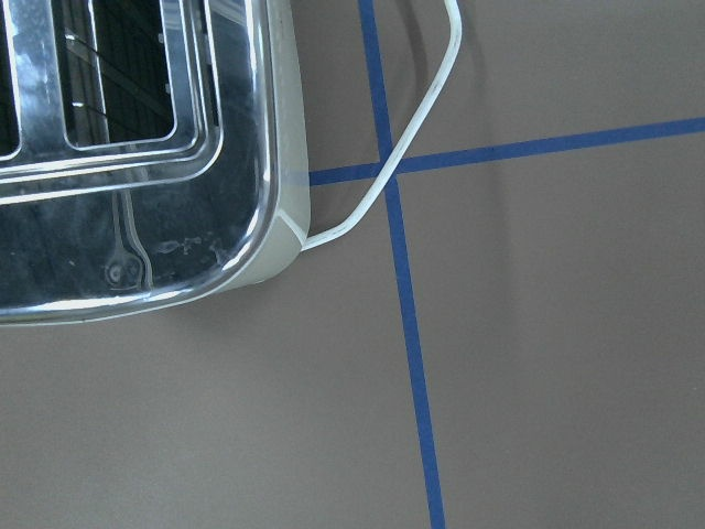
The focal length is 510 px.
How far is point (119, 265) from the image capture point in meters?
0.18

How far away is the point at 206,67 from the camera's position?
0.18 m

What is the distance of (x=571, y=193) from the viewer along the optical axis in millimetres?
362

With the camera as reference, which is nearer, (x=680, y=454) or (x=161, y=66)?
(x=161, y=66)

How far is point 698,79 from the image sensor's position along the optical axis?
360 mm

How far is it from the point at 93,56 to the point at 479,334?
28.5 cm

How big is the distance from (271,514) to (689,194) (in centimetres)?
37.6

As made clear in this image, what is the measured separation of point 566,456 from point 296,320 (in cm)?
21.7

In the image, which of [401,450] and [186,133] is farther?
[401,450]

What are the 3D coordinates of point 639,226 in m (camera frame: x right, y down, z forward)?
(0.204, -0.028, 0.362)

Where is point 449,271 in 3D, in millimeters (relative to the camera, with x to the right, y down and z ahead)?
(69, 4, 364)

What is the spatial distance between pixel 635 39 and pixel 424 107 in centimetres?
15.9

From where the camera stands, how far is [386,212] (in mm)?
363

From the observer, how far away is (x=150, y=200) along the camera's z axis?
17.5 cm

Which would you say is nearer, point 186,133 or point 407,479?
point 186,133

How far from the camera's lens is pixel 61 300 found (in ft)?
0.58

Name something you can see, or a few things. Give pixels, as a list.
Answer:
- white cable (414,125)

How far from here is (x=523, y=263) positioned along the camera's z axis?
0.36m
